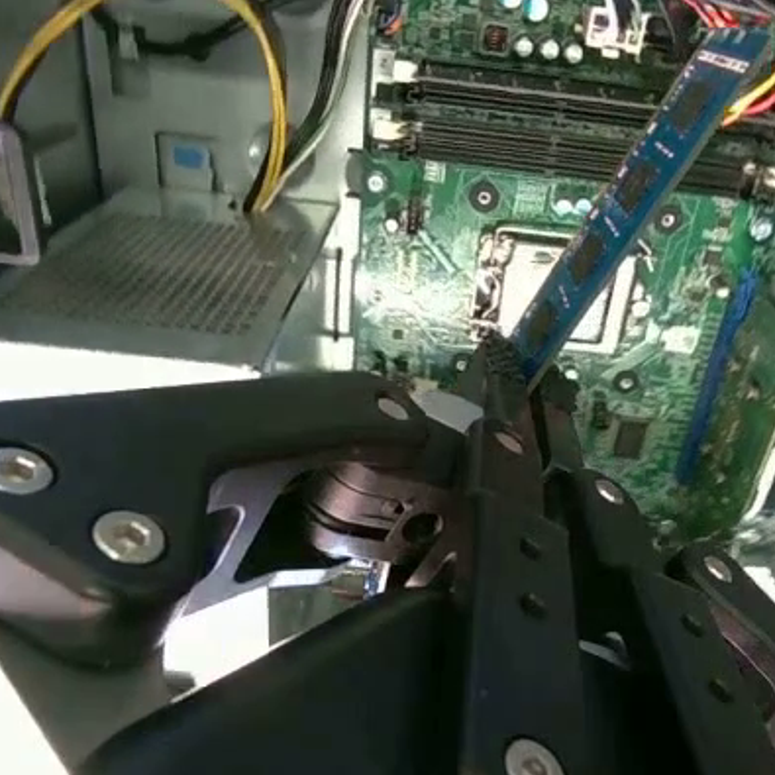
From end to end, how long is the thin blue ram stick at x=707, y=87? 72 millimetres
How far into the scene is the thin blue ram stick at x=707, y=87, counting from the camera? 142 millimetres
